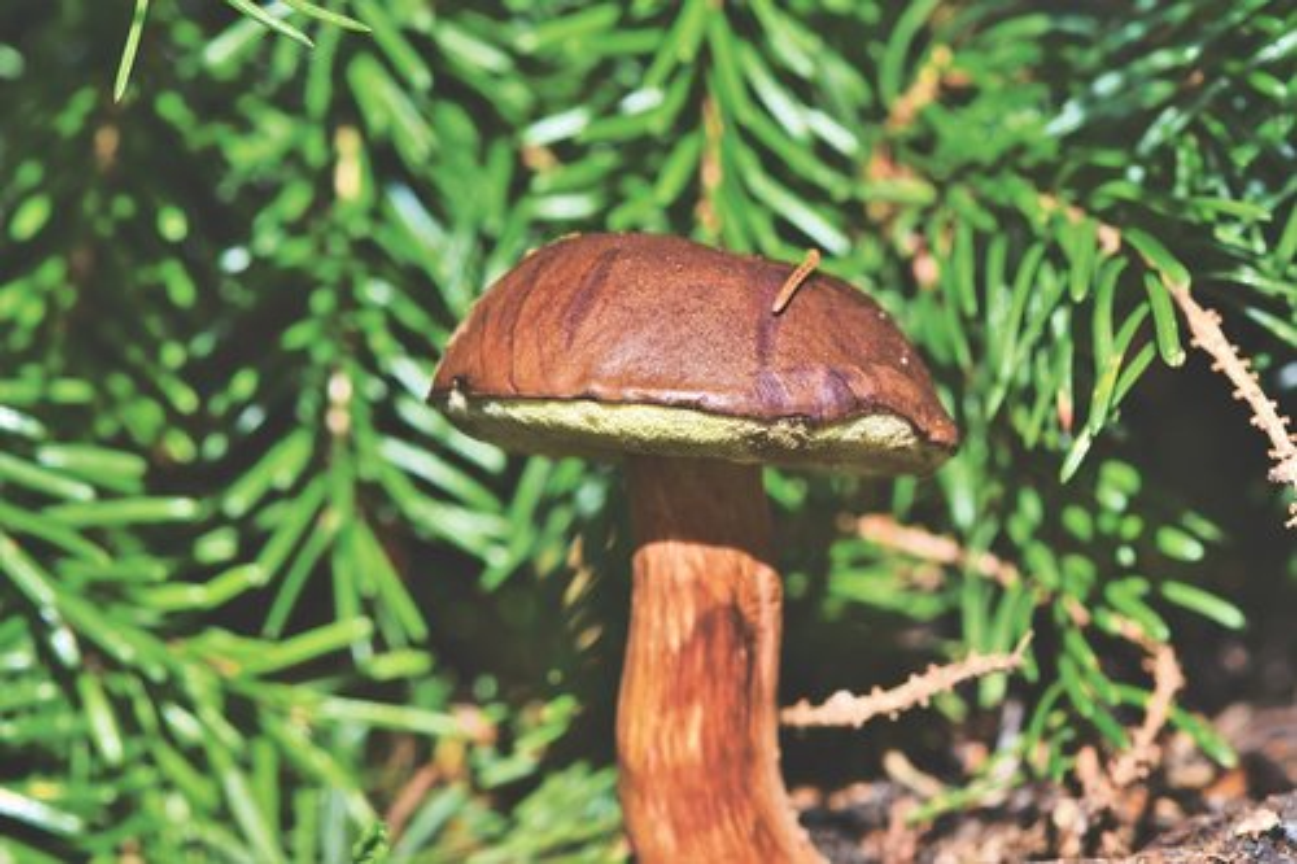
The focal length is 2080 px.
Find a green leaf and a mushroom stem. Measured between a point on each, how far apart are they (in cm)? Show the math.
Green leaf: at (1166, 323), depth ≈ 26.7 cm
Mushroom stem: at (701, 670), depth ≈ 28.7 cm
Difference across the image ≈ 7.5 cm
Depth difference = 28.7 - 26.7 = 2.0 cm
Straight-line distance = √(difference across the image² + depth difference²) = √(7.5² + 2.0²) = 7.8 cm
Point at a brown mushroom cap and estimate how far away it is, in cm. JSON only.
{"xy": [686, 364], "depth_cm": 25.1}
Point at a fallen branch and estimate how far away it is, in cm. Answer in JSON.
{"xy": [904, 694], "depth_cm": 28.9}
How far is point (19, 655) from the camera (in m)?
0.304
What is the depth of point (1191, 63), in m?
0.293
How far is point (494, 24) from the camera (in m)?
0.328
